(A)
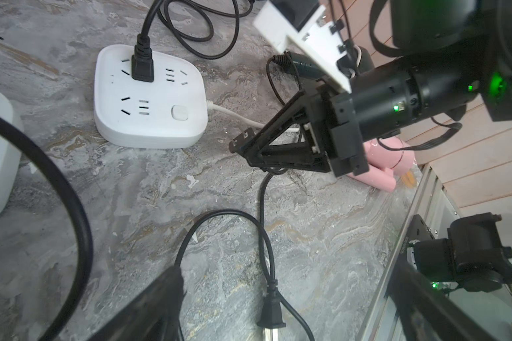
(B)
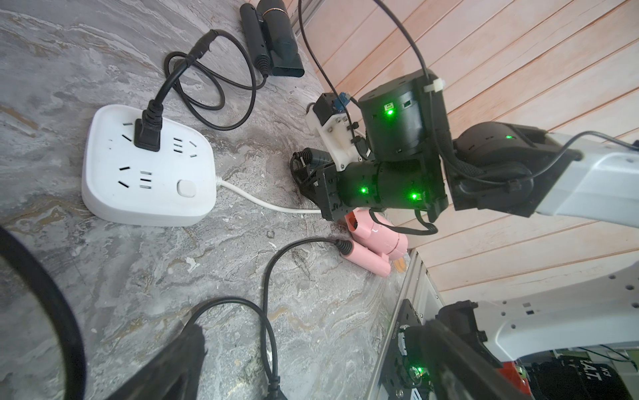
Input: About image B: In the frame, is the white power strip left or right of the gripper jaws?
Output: left
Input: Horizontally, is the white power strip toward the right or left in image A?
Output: left
